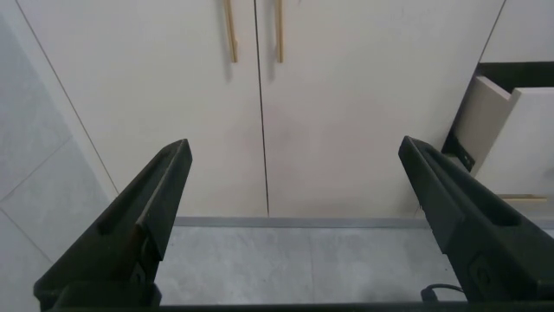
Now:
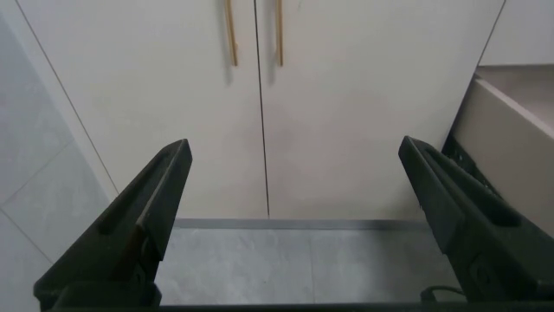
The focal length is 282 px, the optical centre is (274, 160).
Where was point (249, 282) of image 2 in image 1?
[249, 280]
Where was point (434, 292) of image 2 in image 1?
[435, 290]
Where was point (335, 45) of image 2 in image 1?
[335, 42]
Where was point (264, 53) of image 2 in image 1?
[264, 50]
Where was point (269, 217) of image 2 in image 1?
[269, 215]
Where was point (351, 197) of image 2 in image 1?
[351, 195]
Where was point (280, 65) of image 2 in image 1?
[279, 62]
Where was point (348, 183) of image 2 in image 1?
[348, 181]
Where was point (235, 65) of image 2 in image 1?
[234, 62]
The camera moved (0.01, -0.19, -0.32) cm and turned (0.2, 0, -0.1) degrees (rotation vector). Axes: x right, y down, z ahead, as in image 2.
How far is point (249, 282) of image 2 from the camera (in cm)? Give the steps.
Match in image 1: (249, 280)
Lens distortion: small
Corrected for the turn = (249, 280) rotated by (-0.2, 0, 0.1) degrees = (249, 281)
Shift in y = 281 - 282 = -1 px, too small to triangulate
Depth ≈ 77.4 cm
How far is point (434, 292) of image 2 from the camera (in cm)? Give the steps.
Match in image 1: (435, 290)
Lens distortion: small
Corrected for the turn = (435, 290) rotated by (-0.2, 0, 0.1) degrees = (435, 291)
Shift in x = 435 - 434 = 1 px, too small to triangulate
Depth ≈ 72.8 cm
